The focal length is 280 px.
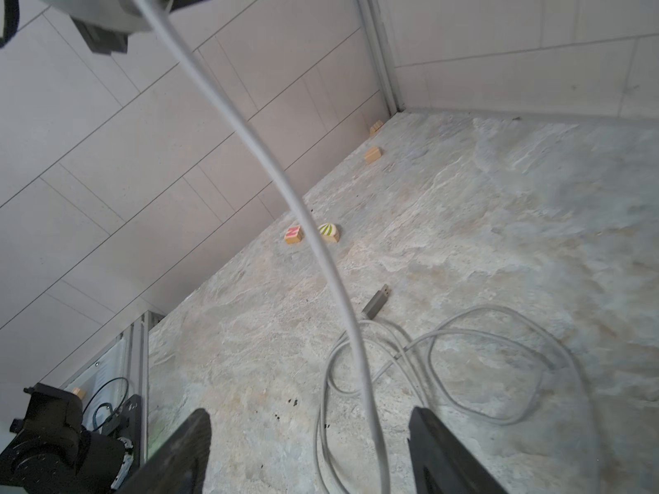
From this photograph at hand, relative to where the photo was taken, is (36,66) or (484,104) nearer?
(36,66)

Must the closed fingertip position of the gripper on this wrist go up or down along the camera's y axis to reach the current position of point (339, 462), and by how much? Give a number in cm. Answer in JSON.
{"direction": "down", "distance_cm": 13.3}

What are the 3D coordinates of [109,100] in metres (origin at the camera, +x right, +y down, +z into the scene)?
(-0.365, -0.227, 0.449)

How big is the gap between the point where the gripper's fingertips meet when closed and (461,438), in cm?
20.2

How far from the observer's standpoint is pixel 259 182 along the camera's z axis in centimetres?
61.9

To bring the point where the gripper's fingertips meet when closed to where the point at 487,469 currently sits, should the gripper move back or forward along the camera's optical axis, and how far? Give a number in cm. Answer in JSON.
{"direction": "forward", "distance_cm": 11.9}

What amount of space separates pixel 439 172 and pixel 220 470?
0.483 m

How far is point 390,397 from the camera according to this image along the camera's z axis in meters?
0.270

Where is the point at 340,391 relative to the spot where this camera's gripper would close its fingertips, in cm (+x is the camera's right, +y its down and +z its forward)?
(1.9, 9.0, 20.2)

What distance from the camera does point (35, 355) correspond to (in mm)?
513

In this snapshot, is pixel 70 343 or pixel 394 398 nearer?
pixel 394 398

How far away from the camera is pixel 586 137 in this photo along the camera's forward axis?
1.241ft

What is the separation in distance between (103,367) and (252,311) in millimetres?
368

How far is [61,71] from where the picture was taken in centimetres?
41.1

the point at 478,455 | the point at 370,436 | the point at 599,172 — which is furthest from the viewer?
the point at 599,172

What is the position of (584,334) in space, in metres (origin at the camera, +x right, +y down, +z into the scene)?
(0.210, 0.068, 0.243)

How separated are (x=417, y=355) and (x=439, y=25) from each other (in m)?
0.515

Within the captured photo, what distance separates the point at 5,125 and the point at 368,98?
0.657m

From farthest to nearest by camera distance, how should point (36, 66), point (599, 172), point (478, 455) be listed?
1. point (36, 66)
2. point (599, 172)
3. point (478, 455)

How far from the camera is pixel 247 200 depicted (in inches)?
24.39

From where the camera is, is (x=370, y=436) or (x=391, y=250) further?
(x=391, y=250)

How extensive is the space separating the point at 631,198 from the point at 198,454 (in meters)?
0.418

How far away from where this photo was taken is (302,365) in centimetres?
33.5

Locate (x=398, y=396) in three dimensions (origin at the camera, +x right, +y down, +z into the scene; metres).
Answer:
(0.066, 0.137, 0.268)

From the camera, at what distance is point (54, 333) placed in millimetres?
519

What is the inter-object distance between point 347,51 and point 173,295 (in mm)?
628

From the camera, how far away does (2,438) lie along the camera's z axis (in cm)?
22.6
